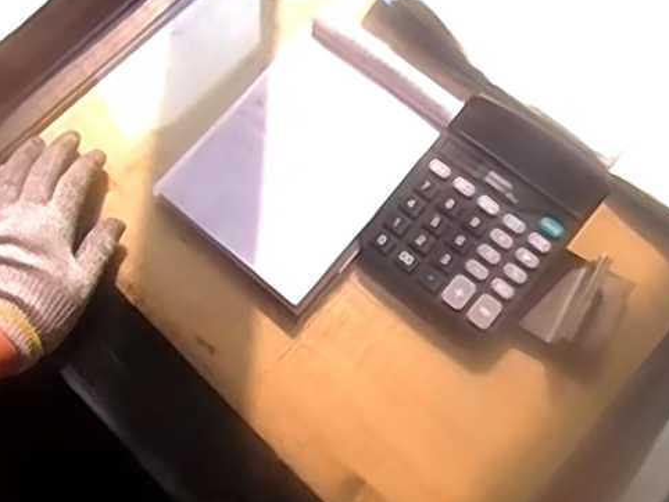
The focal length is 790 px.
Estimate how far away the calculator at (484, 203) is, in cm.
55.5
